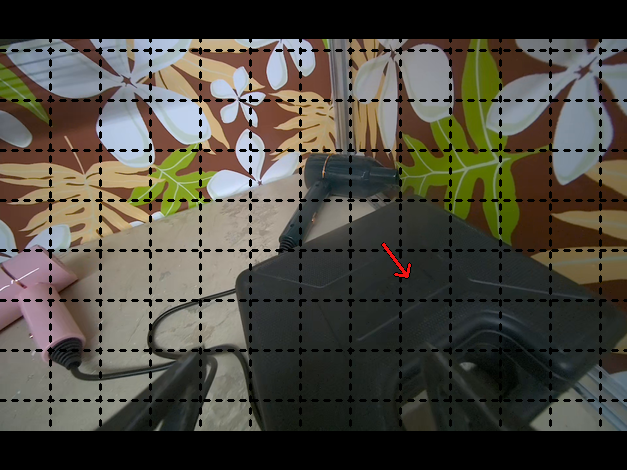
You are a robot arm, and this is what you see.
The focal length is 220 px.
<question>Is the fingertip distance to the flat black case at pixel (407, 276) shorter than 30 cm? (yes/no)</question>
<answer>yes</answer>
